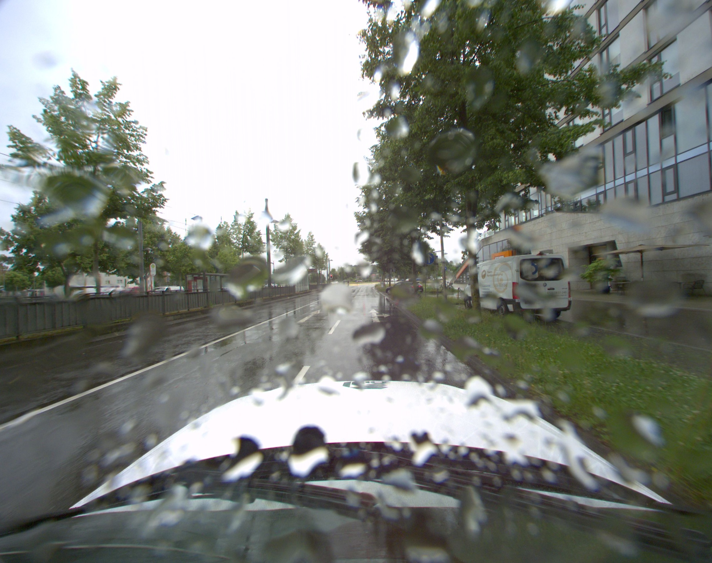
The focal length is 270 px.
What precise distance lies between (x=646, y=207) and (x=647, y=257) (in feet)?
9.45

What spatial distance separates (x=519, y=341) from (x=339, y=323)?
6.67 meters

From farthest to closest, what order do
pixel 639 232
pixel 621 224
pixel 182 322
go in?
pixel 621 224 → pixel 639 232 → pixel 182 322

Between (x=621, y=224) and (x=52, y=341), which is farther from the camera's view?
(x=621, y=224)

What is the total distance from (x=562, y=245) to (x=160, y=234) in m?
47.3

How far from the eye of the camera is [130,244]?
3680 cm

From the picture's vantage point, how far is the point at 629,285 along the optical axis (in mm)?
14917

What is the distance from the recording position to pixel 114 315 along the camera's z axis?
8293 mm

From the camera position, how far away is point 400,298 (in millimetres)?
20228

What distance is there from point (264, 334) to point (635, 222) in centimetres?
2708

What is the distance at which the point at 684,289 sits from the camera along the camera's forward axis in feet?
44.9

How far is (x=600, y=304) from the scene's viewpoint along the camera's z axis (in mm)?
12935

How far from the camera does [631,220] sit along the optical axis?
16.3m

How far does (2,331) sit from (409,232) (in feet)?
51.0

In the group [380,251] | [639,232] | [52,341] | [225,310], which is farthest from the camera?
[380,251]

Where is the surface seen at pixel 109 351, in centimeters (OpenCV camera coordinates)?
(-757, 214, 803)

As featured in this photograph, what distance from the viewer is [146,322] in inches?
367

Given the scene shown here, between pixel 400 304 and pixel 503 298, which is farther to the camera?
pixel 400 304

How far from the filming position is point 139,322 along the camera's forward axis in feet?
29.8

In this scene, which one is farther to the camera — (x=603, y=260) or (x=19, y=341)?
(x=603, y=260)

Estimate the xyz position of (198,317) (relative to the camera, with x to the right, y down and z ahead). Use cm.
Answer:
(-746, 172, 1224)

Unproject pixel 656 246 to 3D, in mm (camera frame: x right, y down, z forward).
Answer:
(14238, -1561, 12829)

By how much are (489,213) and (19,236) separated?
3889 centimetres
